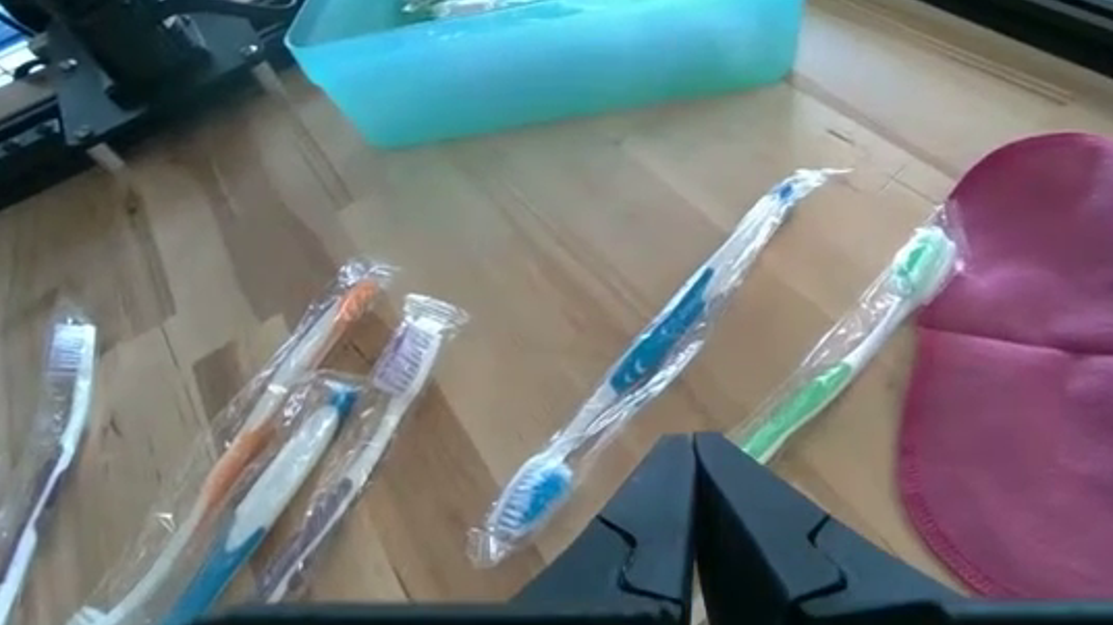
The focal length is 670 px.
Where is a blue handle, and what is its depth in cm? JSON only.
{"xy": [648, 354], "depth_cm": 25.2}
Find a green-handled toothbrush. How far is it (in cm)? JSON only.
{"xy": [920, 268], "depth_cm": 24.3}
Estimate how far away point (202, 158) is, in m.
0.399
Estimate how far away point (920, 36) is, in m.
0.346
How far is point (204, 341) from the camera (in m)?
0.307
